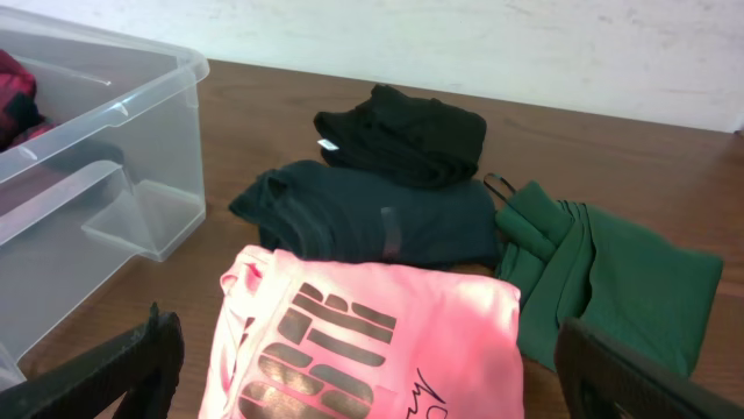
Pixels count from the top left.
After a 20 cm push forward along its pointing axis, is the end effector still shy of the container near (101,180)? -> no
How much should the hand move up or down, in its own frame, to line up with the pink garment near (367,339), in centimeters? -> down: 8.3 cm
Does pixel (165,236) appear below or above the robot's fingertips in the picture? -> above
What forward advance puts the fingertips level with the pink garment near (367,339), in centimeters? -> 8.9 cm
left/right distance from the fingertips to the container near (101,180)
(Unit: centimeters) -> left: 16.4 cm
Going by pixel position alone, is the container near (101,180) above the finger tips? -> yes
